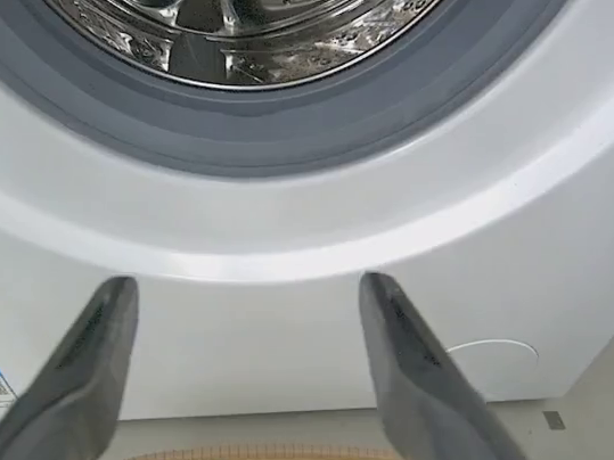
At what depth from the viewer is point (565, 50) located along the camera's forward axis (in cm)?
31.9

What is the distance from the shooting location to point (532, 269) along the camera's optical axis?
0.41 m

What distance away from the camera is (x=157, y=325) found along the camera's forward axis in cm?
41.9

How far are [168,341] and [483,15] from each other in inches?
12.44

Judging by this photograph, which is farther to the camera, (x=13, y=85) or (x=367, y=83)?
(x=367, y=83)

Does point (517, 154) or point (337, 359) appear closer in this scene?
point (517, 154)

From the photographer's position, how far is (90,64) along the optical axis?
0.34 meters

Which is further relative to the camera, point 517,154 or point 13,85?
point 517,154

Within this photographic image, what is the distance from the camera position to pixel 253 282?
0.40 meters

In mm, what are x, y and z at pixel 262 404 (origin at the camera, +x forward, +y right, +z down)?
(526, -45, 169)

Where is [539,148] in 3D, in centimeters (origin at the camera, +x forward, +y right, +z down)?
(36.0, 14.2, -5.0)

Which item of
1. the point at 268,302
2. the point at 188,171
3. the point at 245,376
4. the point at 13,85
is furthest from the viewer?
the point at 245,376

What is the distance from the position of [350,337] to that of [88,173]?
0.24m

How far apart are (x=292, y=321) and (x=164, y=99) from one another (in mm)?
190

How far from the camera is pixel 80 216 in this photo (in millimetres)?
361

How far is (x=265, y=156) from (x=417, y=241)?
12.2 cm

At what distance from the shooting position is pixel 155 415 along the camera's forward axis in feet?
1.71

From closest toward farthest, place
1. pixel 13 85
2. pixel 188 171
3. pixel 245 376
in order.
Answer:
pixel 13 85 < pixel 188 171 < pixel 245 376

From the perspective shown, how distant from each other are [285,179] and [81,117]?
129 millimetres

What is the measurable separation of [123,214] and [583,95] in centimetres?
29.2

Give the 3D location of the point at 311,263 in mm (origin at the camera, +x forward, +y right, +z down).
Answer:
(400, 1, 25)

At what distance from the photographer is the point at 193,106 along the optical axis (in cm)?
37.5

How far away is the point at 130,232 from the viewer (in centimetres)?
37.5
